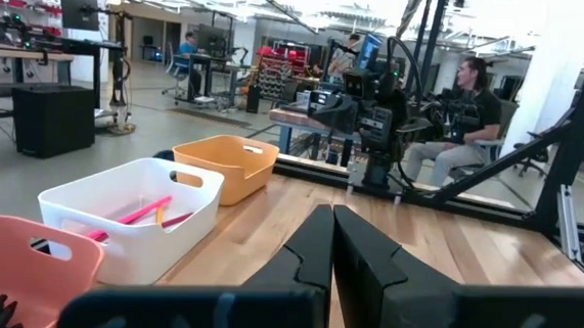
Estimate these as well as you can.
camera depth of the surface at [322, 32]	487cm
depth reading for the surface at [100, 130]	380cm
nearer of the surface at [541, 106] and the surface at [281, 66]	the surface at [541, 106]
